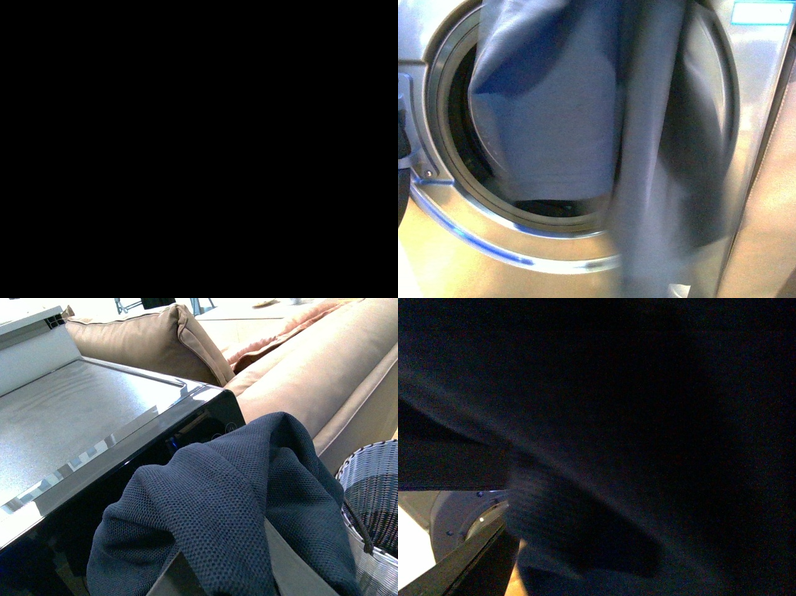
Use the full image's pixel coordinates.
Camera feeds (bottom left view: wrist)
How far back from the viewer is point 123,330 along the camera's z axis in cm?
68.2

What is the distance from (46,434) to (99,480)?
0.168m

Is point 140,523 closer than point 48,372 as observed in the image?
Yes

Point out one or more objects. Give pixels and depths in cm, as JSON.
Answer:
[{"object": "woven basket", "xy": [373, 491], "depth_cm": 77.2}, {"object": "sofa cushion", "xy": [150, 341], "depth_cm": 60.9}]

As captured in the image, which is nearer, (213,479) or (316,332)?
(213,479)

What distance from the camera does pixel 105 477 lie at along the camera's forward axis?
0.209 m

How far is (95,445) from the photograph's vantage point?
25.6 centimetres

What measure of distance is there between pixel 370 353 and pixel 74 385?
680mm

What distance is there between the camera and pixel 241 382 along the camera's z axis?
22.98 inches

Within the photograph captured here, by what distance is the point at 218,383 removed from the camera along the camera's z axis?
684 mm

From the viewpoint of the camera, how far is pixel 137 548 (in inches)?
3.83

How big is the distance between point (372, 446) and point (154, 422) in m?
0.679

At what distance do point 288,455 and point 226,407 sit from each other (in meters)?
0.170

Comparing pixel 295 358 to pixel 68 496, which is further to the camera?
pixel 295 358

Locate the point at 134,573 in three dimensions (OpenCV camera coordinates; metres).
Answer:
(-0.027, 0.051, 0.102)

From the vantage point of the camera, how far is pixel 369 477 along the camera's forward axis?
2.440 feet

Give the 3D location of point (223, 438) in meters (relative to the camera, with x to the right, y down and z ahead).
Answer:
(0.010, -0.005, 0.105)

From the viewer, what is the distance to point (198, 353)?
1.972ft
